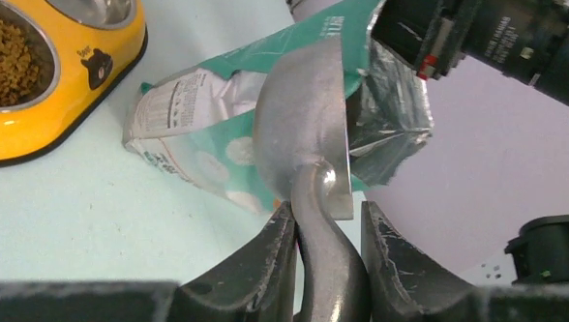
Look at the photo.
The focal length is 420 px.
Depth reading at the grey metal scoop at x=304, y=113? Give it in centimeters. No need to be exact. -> roughly 16 cm
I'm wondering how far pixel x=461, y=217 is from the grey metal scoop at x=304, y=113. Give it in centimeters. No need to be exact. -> roughly 81 cm
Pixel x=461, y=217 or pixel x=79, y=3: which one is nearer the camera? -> pixel x=79, y=3
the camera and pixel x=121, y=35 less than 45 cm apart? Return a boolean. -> false
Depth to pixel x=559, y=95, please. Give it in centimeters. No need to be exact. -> roughly 26 cm
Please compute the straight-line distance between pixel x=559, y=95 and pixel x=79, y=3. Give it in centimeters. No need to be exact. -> roughly 59 cm
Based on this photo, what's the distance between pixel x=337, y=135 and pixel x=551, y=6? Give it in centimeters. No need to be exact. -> roughly 19 cm
